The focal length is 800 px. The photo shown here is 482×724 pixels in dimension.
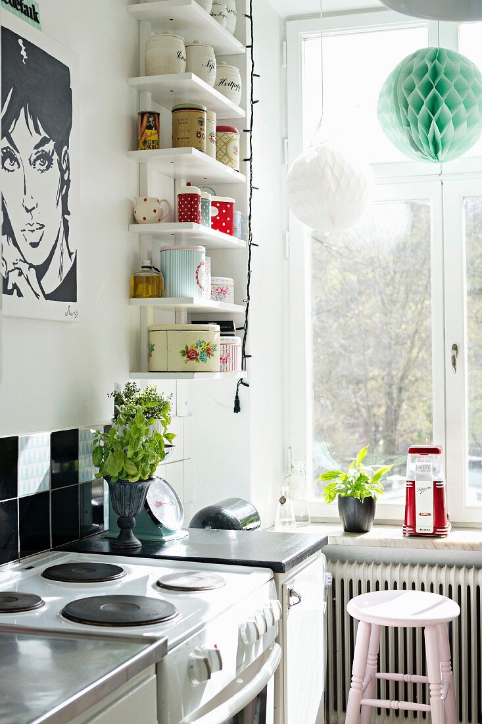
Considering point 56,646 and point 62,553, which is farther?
point 62,553

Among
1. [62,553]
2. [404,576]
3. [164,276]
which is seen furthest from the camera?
[404,576]

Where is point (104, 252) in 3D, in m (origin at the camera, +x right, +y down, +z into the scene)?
(-0.37, -0.29, 2.16)

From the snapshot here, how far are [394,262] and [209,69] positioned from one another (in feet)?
3.78

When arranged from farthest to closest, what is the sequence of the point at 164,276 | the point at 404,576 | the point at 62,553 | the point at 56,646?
the point at 404,576, the point at 164,276, the point at 62,553, the point at 56,646

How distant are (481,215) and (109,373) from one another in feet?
5.47

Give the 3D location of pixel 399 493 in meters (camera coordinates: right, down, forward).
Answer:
(0.61, 0.51, 3.11)

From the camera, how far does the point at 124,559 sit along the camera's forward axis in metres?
1.89

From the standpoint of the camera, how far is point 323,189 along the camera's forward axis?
8.27 ft

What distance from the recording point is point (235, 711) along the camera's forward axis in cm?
152

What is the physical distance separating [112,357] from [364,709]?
4.76 feet

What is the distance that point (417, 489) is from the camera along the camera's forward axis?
283 cm

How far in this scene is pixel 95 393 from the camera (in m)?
2.12

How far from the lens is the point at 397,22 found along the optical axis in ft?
10.3

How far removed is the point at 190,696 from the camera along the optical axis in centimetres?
138

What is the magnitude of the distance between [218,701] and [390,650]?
1470mm

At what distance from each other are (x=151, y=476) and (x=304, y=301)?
1404 mm

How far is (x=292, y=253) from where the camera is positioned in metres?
3.23

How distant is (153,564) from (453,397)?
161 cm

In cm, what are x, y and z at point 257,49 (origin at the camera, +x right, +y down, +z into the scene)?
(6, -114, 293)

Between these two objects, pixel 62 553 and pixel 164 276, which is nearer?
pixel 62 553

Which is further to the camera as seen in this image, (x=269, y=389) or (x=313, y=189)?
(x=269, y=389)

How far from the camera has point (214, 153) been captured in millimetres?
2406
